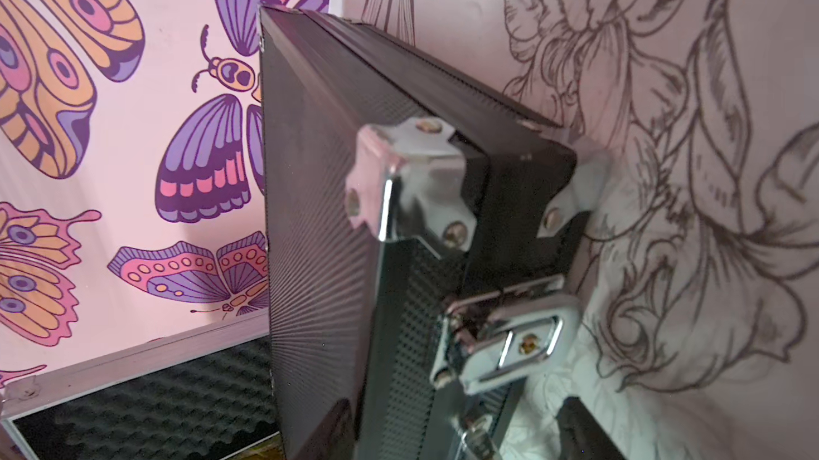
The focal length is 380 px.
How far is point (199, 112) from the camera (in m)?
0.37
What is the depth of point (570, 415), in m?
0.09
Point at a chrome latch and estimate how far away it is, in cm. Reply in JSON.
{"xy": [507, 335], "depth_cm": 9.1}
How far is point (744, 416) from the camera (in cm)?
7.7
